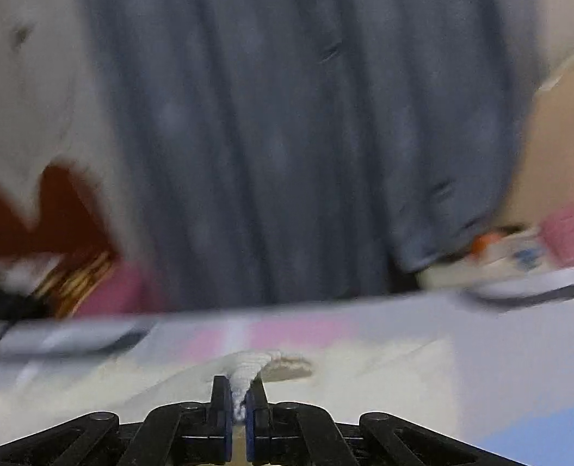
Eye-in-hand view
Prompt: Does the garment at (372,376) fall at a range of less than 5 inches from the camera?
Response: No.

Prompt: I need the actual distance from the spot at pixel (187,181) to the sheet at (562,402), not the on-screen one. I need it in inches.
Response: Approximately 41.7 inches.

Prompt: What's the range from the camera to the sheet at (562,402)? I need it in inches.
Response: Around 8.3 inches.

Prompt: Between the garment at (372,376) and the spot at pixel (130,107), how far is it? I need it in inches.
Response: It comes to 41.9 inches.

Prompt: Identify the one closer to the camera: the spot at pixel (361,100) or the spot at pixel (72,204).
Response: The spot at pixel (361,100) is closer to the camera.

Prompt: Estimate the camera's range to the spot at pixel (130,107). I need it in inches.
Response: The camera is 42.5 inches from the spot at pixel (130,107).

